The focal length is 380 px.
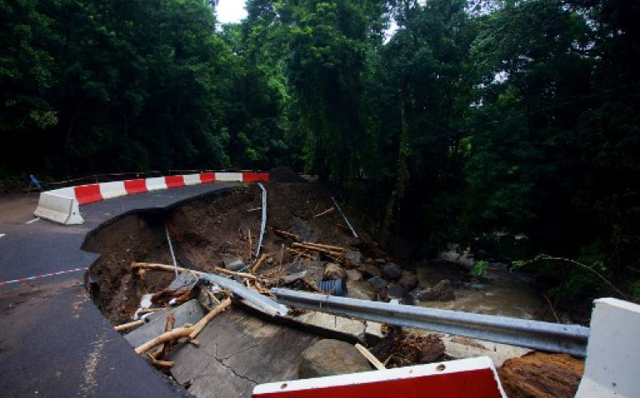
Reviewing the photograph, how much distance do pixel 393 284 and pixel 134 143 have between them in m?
16.0

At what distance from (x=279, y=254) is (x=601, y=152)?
35.0 feet

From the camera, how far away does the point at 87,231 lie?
27.0 ft

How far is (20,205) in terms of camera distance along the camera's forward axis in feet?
38.0

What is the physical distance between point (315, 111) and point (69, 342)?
17.4 m

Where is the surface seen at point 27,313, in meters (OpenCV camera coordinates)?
(-3.34, 1.30, 4.34)

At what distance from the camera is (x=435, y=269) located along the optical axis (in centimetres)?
1947

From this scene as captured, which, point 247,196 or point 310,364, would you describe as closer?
point 310,364

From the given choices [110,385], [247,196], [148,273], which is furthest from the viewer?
[247,196]

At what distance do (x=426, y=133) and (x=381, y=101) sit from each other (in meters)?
2.99

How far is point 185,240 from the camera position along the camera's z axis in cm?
1253

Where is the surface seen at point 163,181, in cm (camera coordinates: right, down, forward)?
(-718, -82, 1745)

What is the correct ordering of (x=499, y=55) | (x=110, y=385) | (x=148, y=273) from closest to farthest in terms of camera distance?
1. (x=110, y=385)
2. (x=148, y=273)
3. (x=499, y=55)

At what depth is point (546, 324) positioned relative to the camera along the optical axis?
2525 millimetres

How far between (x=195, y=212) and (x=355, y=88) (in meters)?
9.80

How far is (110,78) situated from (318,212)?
1153cm

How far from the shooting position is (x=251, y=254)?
42.9 ft

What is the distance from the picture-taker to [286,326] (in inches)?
193

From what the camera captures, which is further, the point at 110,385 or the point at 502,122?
the point at 502,122

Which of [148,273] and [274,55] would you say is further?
[274,55]

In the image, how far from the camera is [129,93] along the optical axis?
737 inches

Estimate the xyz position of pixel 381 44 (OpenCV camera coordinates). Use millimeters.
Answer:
(3031, -7640, 18812)

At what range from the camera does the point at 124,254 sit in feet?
30.8
